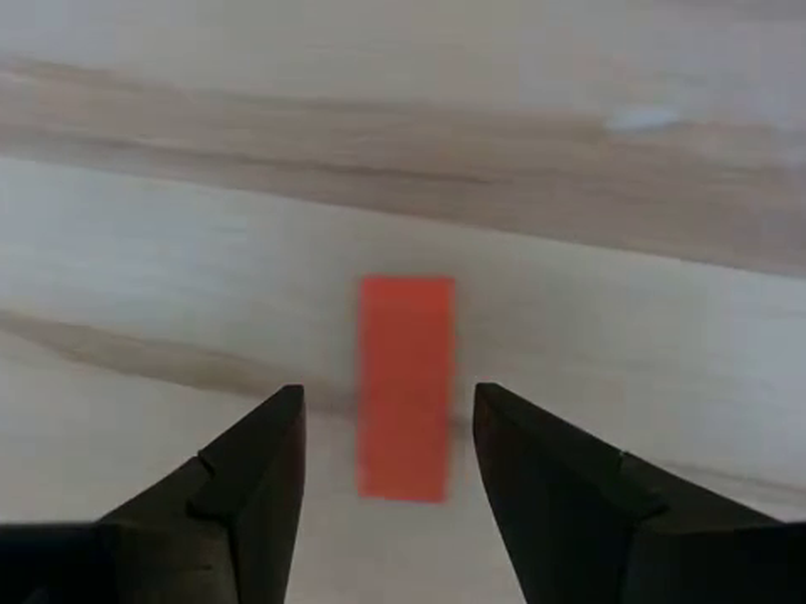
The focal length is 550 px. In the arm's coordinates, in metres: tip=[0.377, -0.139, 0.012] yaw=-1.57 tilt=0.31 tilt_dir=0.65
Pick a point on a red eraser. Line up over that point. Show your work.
Red eraser: at (407, 386)
Where the gripper would land: (393, 381)
Gap right in the image: about 0.003 m
Gap up in the image: about -0.001 m
Image right, in the arm's axes = (cos(yaw), sin(yaw)) = (cos(-1.57), sin(-1.57)) = (0.001, -1.000)
Image up, in the arm's axes = (-sin(yaw), cos(yaw)) = (1.000, 0.001)
Move = gap right * image right + gap up * image up = 0.003 * (0.001, -1.000) + (-0.001) * (1.000, 0.001) = (-0.001, -0.003) m
New position = tip + move = (0.377, -0.139) + (-0.001, -0.003) = (0.376, -0.142) m
Distance to move = sqrt((-0.001)^2 + (-0.003)^2) = 0.003 m
Lined up to begin with (within 0.02 m)? 0.003 < 0.02, so yes
